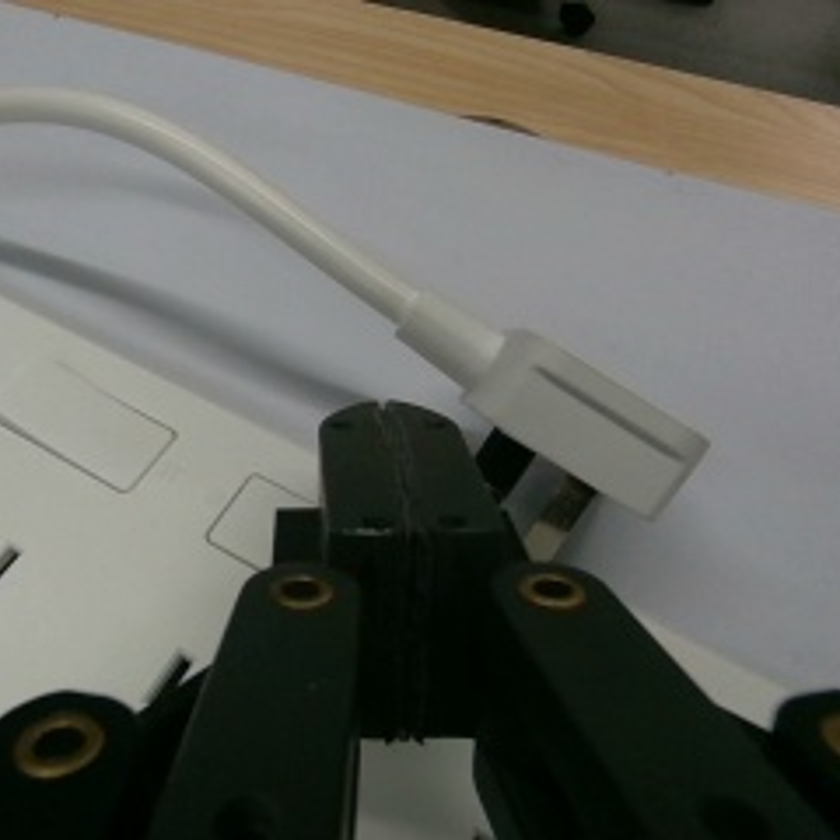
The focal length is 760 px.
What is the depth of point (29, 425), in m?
0.125
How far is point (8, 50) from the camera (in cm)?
24.1
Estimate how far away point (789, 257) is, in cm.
19.3
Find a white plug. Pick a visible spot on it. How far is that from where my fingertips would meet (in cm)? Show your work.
Where the fingertips would meet: pixel (377, 463), depth ≈ 11.2 cm
White plug: pixel (544, 393), depth ≈ 11.9 cm
Ahead = object depth - fingertip depth = 11.9 - 11.2 = 0.7 cm
Right of the fingertips ≈ 2.7 cm
Down from the fingertips ≈ -1.1 cm
Distance = sqrt(ahead^2 + right^2 + down^2) = sqrt(0.7^2 + 2.7^2 + (-1.1)^2) = 3.0 cm
